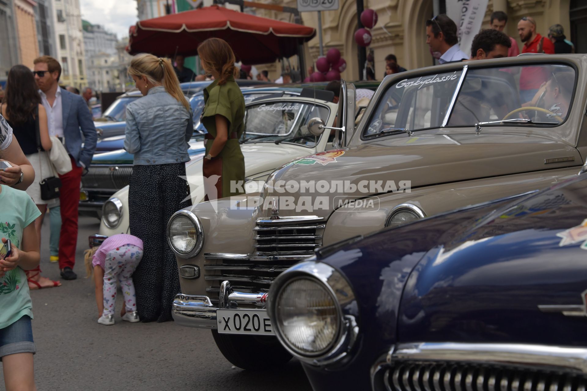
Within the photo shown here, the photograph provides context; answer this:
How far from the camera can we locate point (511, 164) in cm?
362

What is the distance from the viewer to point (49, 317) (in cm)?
564

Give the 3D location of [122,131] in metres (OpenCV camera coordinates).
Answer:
(-2.50, -0.93, 10.41)

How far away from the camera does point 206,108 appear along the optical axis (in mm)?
5215

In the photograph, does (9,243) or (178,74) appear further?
(178,74)

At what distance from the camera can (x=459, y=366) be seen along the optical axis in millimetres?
1570

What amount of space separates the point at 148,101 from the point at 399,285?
12.5ft

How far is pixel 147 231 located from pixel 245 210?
156cm

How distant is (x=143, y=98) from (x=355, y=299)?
12.4 ft

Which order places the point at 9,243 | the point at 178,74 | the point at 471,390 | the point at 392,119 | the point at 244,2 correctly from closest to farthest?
the point at 471,390, the point at 9,243, the point at 392,119, the point at 178,74, the point at 244,2

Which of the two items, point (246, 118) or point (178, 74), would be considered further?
point (178, 74)

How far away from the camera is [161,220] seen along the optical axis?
17.5ft

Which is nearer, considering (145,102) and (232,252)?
(232,252)

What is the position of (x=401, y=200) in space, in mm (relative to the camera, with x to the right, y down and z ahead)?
(495, 25, 3262)

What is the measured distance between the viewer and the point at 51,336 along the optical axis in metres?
5.14

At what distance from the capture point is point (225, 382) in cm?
402

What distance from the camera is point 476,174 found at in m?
3.58

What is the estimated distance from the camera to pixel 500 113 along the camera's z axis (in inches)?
159

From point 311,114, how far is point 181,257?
2.69 metres

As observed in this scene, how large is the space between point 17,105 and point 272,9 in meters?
11.1

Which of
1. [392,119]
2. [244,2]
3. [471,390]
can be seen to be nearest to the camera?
[471,390]

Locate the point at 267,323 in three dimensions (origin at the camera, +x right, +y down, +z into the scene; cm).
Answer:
(-12, 59, 329)

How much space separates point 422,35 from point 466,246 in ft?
48.9
